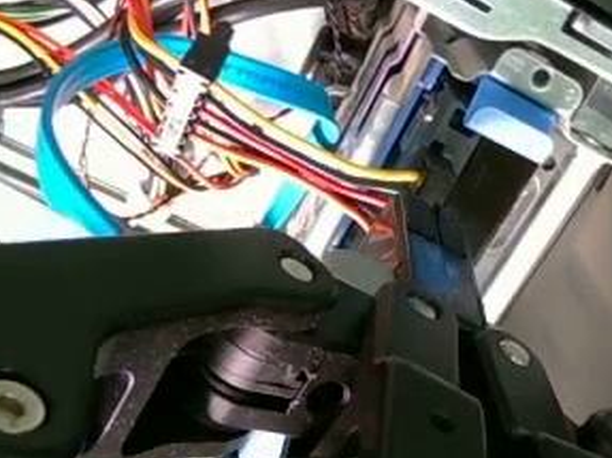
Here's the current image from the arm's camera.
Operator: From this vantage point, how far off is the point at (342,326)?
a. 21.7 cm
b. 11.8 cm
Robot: b
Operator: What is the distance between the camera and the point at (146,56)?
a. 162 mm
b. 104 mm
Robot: a
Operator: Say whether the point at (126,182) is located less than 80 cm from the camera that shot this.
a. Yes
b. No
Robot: a
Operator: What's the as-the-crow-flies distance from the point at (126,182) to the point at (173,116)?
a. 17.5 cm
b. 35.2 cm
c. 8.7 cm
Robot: a
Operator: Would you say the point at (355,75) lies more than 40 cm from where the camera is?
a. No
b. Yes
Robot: a
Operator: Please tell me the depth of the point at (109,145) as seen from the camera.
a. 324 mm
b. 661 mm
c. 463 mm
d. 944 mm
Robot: a
